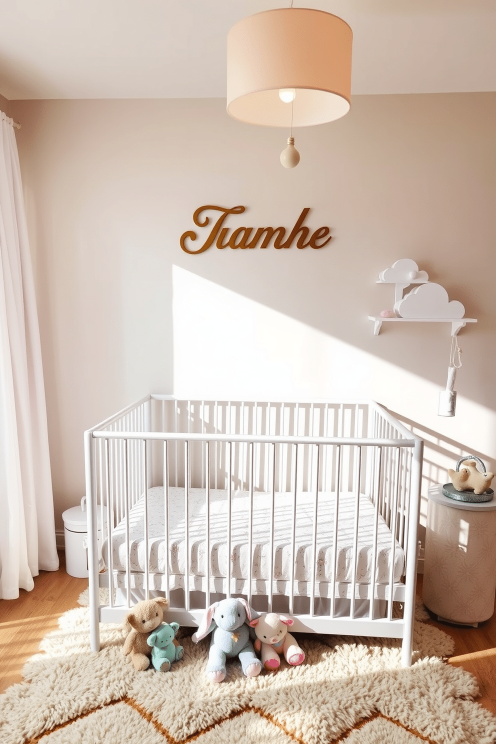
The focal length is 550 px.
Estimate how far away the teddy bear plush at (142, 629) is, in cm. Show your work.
Opposite edges: (159, 596), (136, 669)
True size ≈ 28.4 cm
Apparent size = sqrt((159 - 136)^2 + (669 - 596)^2) = 77 px
Depth = focal length * true size / apparent size = 550 * 28.4 / 77 = 202.9 cm
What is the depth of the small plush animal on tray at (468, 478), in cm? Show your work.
Opposite edges: (448, 475), (493, 475)
True size ≈ 19.5 cm
Apparent size = 493 - 448 = 45 px
Depth = focal length * true size / apparent size = 550 * 19.5 / 45 = 238.3 cm
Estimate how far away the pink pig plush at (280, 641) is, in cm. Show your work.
Opposite edges: (261, 615), (277, 668)
True size ≈ 20.7 cm
Apparent size = sqrt((277 - 261)^2 + (668 - 615)^2) = 55 px
Depth = focal length * true size / apparent size = 550 * 20.7 / 55 = 207.0 cm
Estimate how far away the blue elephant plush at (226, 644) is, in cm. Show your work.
Opposite edges: (232, 597), (248, 677)
True size ≈ 29.7 cm
Apparent size = sqrt((248 - 232)^2 + (677 - 597)^2) = 82 px
Depth = focal length * true size / apparent size = 550 * 29.7 / 82 = 199.2 cm
